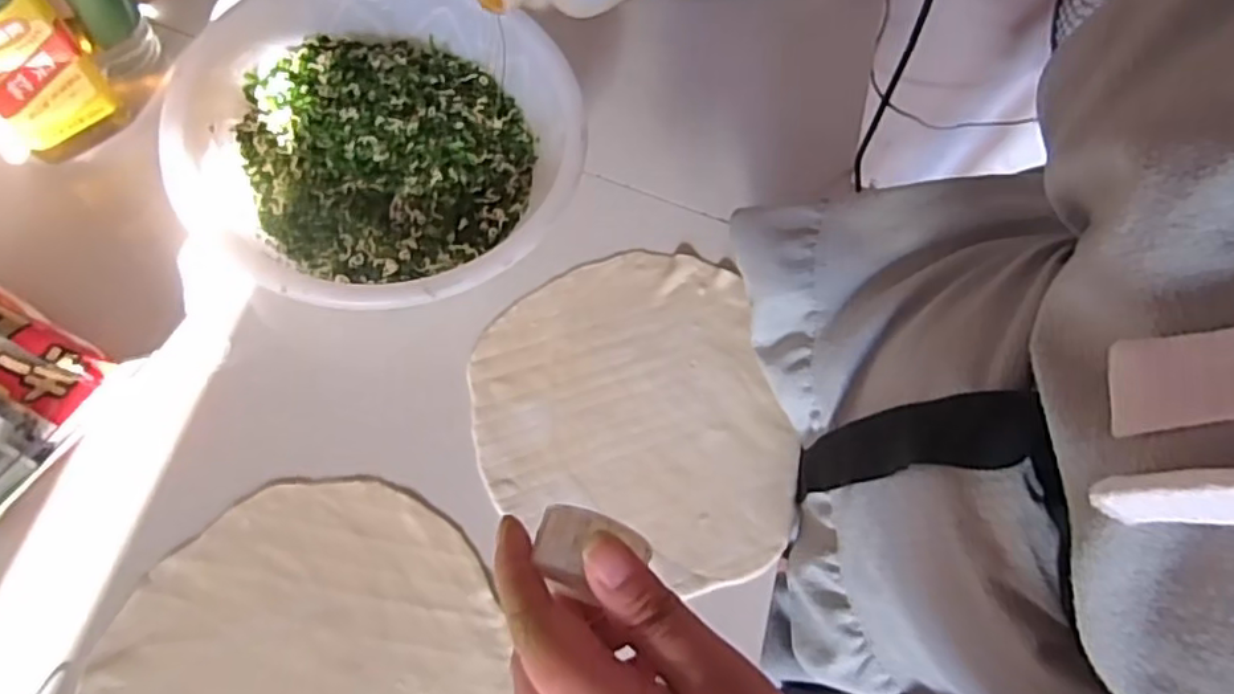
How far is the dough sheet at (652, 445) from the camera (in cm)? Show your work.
Edges: (683, 253), (683, 597)
Actual size ≈ 22.8 cm
Apparent size = 597 − 253 = 344 px
Focal length ≈ 760 px
Depth = focal length × actual size / apparent size = 760 × 22.8 / 344 = 50.4 cm
